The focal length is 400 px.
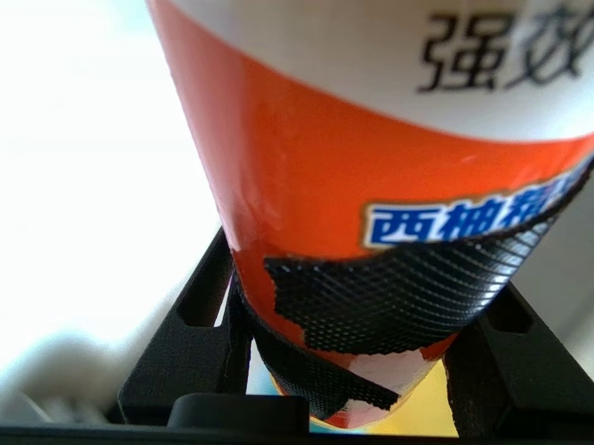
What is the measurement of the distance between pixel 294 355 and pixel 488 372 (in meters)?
0.039

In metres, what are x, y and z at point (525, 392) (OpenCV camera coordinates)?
(0.042, 0.031, 0.072)

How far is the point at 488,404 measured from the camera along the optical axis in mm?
79

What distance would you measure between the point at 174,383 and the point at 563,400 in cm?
7.2

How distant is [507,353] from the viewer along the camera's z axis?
79 mm

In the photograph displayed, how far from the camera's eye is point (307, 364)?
86mm

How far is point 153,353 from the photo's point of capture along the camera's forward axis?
0.268 feet

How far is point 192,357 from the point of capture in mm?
81

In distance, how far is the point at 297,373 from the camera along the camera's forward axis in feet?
0.299

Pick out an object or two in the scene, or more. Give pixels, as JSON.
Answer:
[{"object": "orange-and-white bottle", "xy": [377, 154]}]

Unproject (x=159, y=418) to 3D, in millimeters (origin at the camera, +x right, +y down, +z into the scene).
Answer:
(-25, 36, 73)

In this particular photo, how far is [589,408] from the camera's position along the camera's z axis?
0.070m

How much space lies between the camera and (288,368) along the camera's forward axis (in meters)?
0.092
